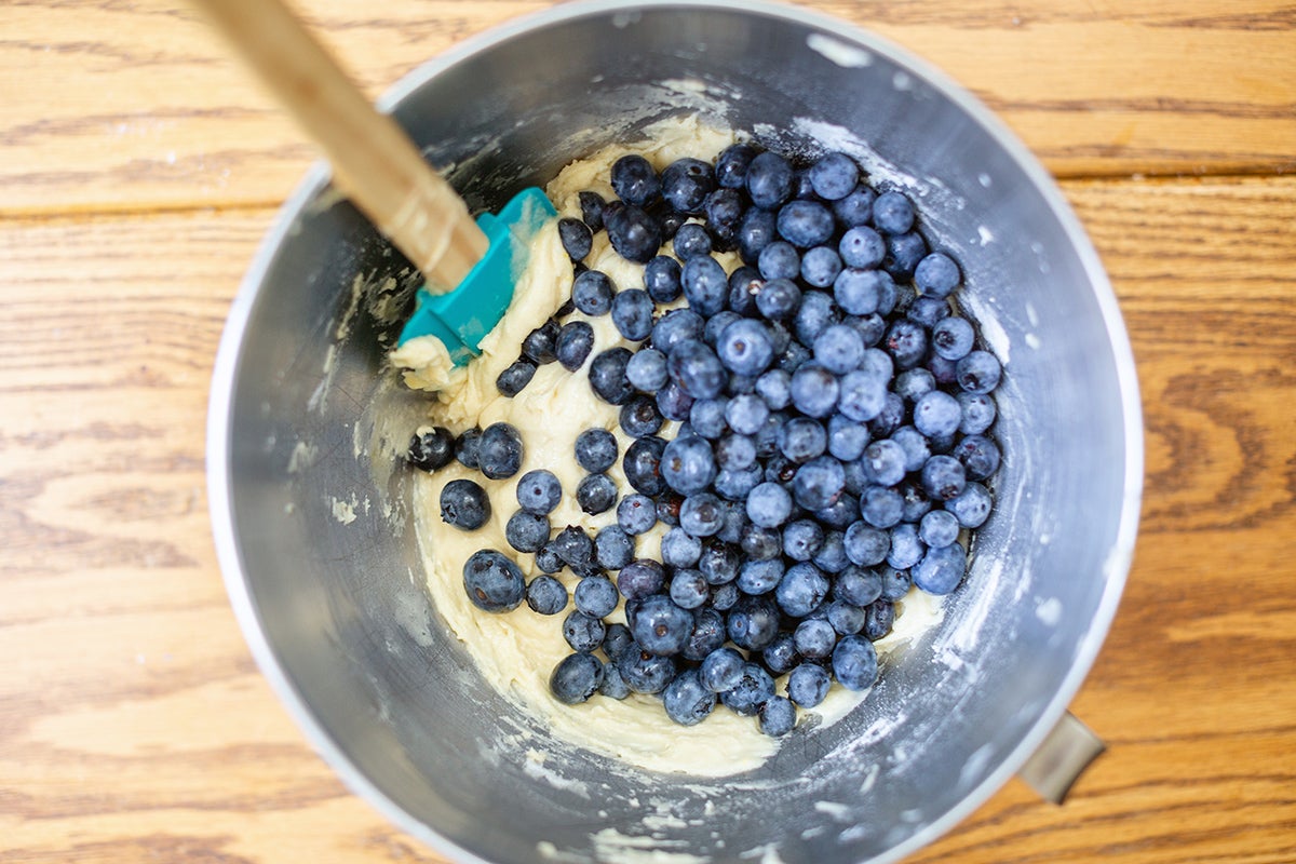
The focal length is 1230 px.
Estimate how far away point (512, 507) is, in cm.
35.1
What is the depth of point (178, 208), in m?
0.329
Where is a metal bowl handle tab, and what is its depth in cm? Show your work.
Location: (1062, 758)
Edge pixels: (1036, 792), (1087, 726)
Span in the image = sqrt((1087 - 1036)^2 + (792 - 726)^2) = 83 px
True span: about 1.9 cm
Distance from the camera = focal length * true span / span in the image = 1230 * 1.9 / 83 = 28.2 cm
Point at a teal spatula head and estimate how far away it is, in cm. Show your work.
Location: (482, 280)
Edge pixels: (441, 341), (543, 193)
Span in the image = sqrt((543 - 441)^2 + (341 - 193)^2) = 180 px
True span: about 4.8 cm
Distance from the camera = focal length * true span / span in the image = 1230 * 4.8 / 180 = 32.8 cm
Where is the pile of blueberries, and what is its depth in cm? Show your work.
Location: (757, 440)
Edge pixels: (653, 688), (850, 160)
Span in the image = sqrt((850 - 653)^2 + (688 - 160)^2) = 564 px
True span: about 15.4 cm
Distance from the camera = focal length * true span / span in the image = 1230 * 15.4 / 564 = 33.6 cm
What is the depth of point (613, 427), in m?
0.350
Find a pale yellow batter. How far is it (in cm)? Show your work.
Location: (552, 447)
Edge pixels: (547, 188), (624, 758)
Span in the image = sqrt((624 - 547)^2 + (758 - 188)^2) = 575 px
True span: about 16.3 cm
Distance from the camera = focal length * true span / span in the image = 1230 * 16.3 / 575 = 34.9 cm
